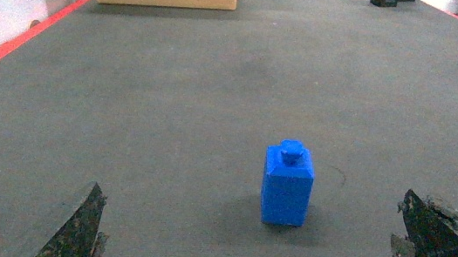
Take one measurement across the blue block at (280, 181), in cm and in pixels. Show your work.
True span: about 4.8 cm
Endpoints: (262, 179), (312, 185)
Span in pixels = sqrt((312 - 262)^2 + (185 - 179)^2) = 50 px
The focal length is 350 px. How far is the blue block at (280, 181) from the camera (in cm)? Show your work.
Depth = focal length * true span / span in pixels = 350 * 4.8 / 50 = 33.6 cm
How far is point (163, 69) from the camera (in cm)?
71.2
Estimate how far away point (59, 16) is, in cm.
102.6
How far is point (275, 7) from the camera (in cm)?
120.8
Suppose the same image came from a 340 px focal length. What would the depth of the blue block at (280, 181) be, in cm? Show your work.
Depth = focal length * true span / span in pixels = 340 * 4.8 / 50 = 32.6 cm
